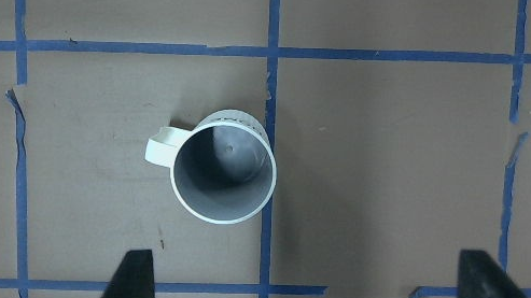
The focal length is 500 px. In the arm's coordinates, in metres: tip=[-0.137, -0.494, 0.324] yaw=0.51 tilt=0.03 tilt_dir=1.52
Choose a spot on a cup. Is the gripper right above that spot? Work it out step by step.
Cup: pixel (221, 161)
Where the gripper would land: (270, 116)
Offset right in the picture: about -0.049 m
Offset up in the picture: about -0.045 m
Picture right, in the arm's axes = (cos(yaw), sin(yaw)) = (cos(0.51), sin(0.51)) = (0.873, 0.488)
Picture up, in the arm's axes = (-sin(yaw), cos(yaw)) = (-0.488, 0.873)
Move = offset right * picture right + offset up * picture up = -0.049 * (0.873, 0.488) + (-0.045) * (-0.488, 0.873) = (-0.021, -0.063) m
Goal = tip + move = (-0.137, -0.494) + (-0.021, -0.063) = (-0.158, -0.557) m
Distance to move = sqrt((-0.021)^2 + (-0.063)^2) = 0.066 m
Lined up (within 0.02 m)? 0.066 >= 0.02, so no
